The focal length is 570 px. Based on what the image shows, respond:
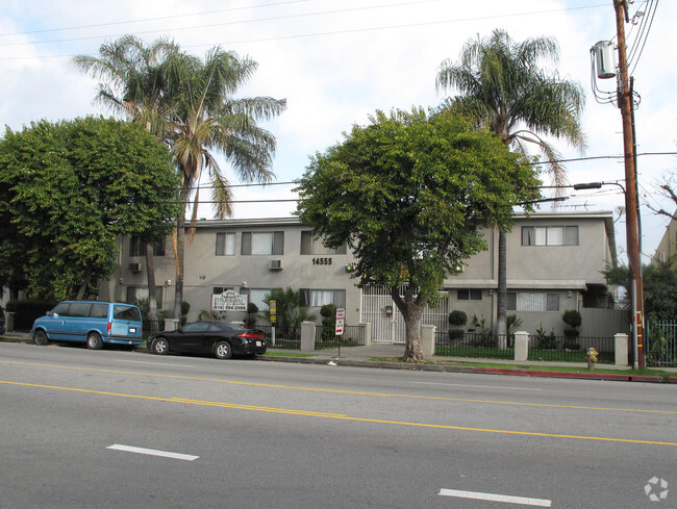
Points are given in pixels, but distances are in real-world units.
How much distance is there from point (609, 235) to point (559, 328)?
6.61m

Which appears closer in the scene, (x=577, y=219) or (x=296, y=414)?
(x=296, y=414)

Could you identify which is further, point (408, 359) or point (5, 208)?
point (5, 208)

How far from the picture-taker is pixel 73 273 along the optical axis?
84.1ft

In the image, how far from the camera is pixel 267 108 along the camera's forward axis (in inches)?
1083

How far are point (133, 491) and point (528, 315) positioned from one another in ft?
73.7

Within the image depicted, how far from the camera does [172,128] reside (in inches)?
1096

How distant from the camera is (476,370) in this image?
1809cm

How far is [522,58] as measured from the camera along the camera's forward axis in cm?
2291

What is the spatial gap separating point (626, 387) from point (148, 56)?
83.3 ft

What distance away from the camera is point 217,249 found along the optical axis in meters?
30.7

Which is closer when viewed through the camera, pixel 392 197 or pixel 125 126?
pixel 392 197

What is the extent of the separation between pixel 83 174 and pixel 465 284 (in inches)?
682

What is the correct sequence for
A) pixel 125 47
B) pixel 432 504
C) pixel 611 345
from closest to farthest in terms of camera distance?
pixel 432 504 < pixel 611 345 < pixel 125 47

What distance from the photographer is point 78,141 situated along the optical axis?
975 inches

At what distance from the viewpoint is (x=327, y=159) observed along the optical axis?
1817 centimetres

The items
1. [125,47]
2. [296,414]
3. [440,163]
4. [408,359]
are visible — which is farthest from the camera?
[125,47]

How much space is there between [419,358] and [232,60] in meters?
17.2

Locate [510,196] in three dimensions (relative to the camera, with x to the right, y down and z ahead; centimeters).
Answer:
(514, -174, 1714)

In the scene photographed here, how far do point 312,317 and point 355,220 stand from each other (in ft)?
35.7

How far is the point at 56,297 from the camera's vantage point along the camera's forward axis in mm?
25812

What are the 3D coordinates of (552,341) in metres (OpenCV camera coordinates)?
(8.82, 3.61, 23.67)

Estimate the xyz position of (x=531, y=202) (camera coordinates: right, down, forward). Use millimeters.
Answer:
(6127, -1652, 18219)
